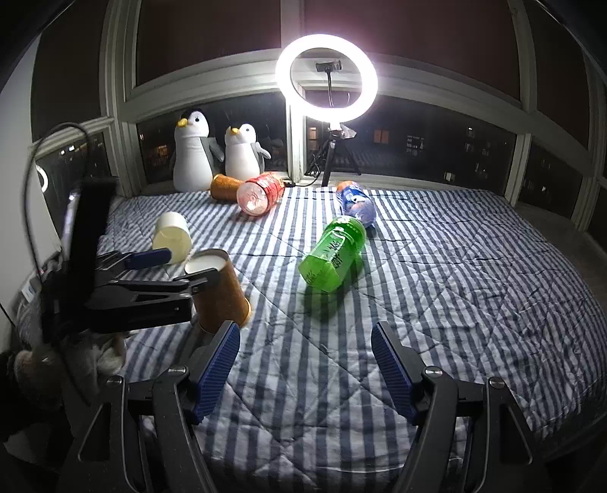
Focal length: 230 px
For this image, determine the depth of the bedspread at [455, 284]. (in cm) Digits only.
Answer:
32.3
How far is the spot at pixel [324, 74] from me, looking through this camera? (in cm) Digits only.
Answer:
51.1
What's the depth of the spot at pixel [205, 279] in this frame? (in cm) Digits only.
Answer:
20.7
Does the spot at pixel [172, 421] lie farther from the camera than the spot at pixel [476, 256]? Yes or no?
Answer:
no
Using depth, how far is the spot at pixel [324, 74] from the spot at pixel [264, 247]? (in cm) Digits only.
Answer:
53.2
Quick one: how much further out is the spot at pixel [264, 247] than the spot at pixel [359, 281]? (in cm) Digits only.
Answer:
7.7
please estimate depth for the spot at pixel [183, 236]
(in cm) Digits only.
Answer:
37.4
